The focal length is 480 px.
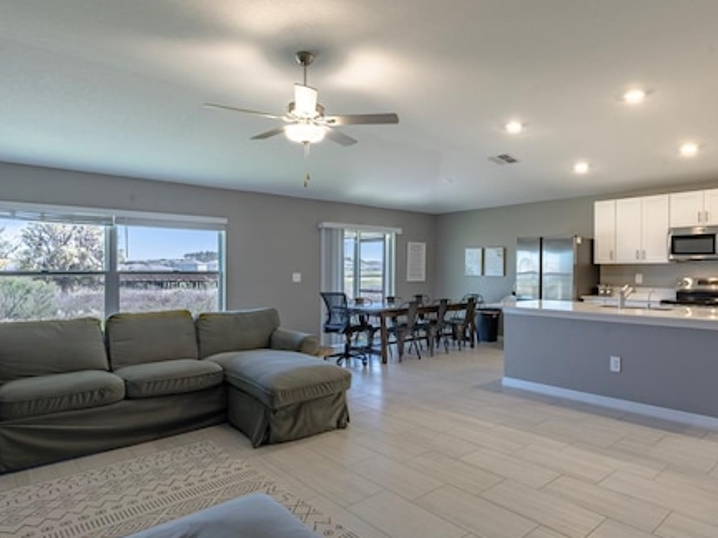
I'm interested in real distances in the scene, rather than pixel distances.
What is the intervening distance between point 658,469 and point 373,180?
4.75m

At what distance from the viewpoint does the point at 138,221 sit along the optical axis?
6403 mm

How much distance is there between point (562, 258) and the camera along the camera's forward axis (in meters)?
6.70

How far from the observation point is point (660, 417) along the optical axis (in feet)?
12.1

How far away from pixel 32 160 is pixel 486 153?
189 inches

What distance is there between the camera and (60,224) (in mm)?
6000

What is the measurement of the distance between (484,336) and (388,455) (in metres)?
5.32

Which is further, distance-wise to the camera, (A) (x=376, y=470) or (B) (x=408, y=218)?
(B) (x=408, y=218)

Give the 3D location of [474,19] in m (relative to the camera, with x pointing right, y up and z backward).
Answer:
(0.59, 1.26, -2.43)

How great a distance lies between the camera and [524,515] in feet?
7.58

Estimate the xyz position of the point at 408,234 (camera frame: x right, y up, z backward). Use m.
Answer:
(0.99, 0.64, -9.18)

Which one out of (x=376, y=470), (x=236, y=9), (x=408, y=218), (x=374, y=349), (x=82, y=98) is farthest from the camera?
(x=408, y=218)

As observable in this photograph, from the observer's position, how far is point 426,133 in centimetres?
438

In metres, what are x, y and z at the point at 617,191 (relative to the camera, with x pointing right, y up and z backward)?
(3.77, 1.12, -6.65)

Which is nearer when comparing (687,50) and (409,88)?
(687,50)

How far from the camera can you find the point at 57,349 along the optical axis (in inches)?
149

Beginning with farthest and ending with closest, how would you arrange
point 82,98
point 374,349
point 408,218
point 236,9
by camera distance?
1. point 408,218
2. point 374,349
3. point 82,98
4. point 236,9

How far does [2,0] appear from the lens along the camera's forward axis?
100 inches

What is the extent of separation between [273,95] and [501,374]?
3912 mm

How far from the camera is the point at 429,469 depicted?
2936mm

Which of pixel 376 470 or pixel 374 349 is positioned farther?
pixel 374 349

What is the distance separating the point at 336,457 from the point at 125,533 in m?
1.26

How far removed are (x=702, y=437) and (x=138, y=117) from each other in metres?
5.02
